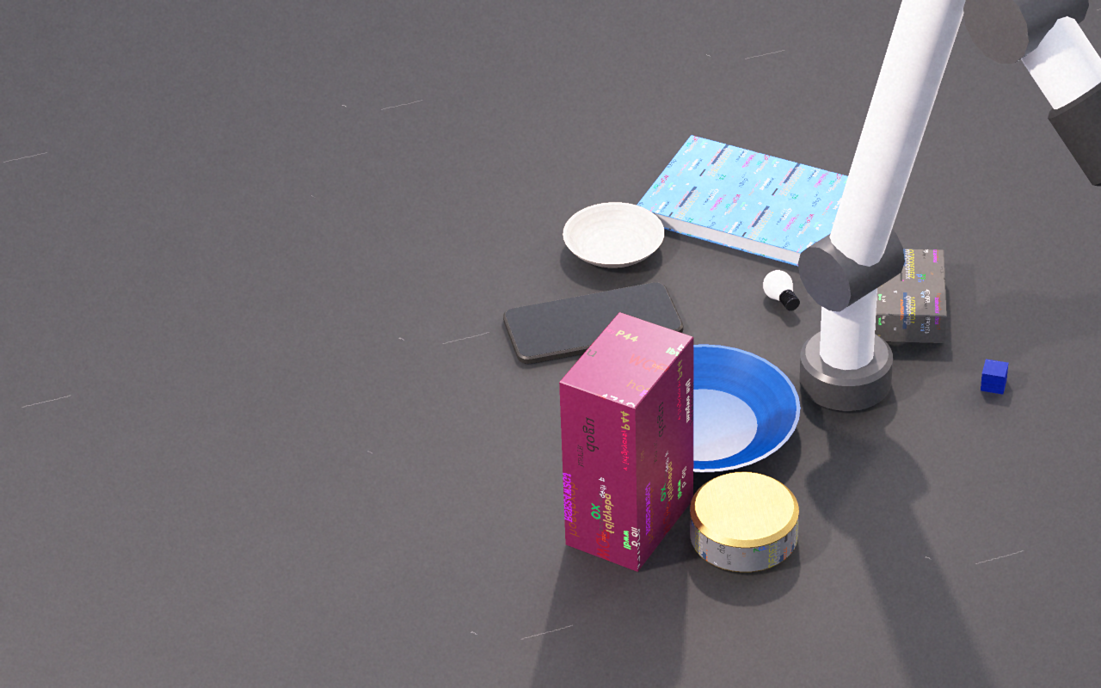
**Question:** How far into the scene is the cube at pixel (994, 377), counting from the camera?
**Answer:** 2.26 m

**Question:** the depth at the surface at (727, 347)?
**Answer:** 2.29 m

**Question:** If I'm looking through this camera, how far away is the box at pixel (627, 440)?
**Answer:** 2.04 m

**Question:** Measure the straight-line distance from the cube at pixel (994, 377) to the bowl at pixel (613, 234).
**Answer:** 0.38 m

